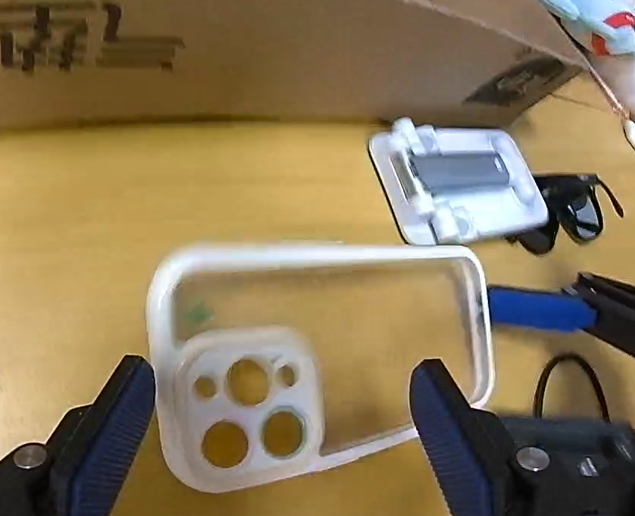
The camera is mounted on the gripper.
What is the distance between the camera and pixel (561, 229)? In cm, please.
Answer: 30.8 cm
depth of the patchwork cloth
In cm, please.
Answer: patchwork cloth not visible
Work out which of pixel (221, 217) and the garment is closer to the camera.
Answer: not in the image
